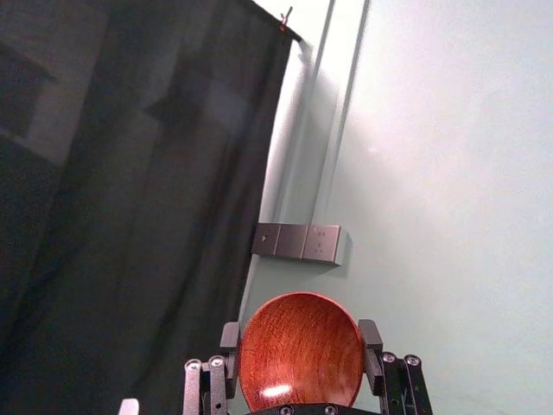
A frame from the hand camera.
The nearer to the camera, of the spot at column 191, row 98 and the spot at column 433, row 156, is the spot at column 433, row 156.
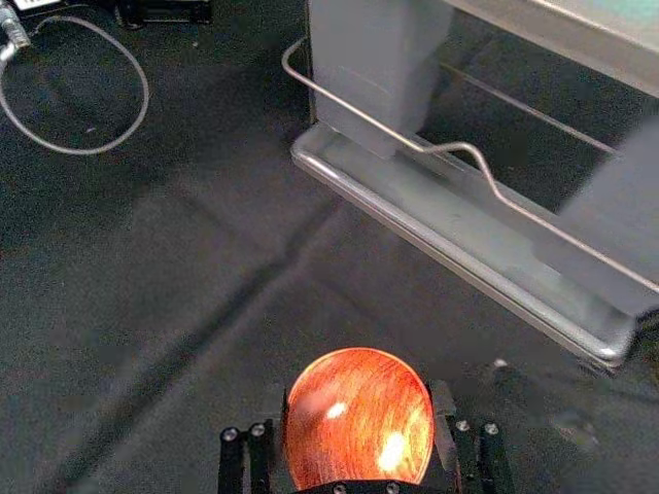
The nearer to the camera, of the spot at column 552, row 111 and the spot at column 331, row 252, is the spot at column 331, row 252.
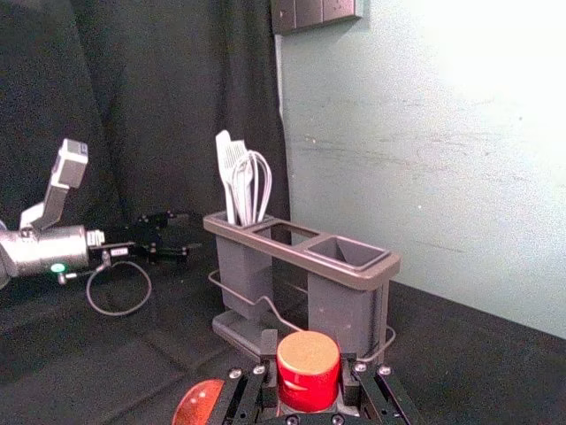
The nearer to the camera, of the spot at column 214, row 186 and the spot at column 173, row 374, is the spot at column 173, row 374.
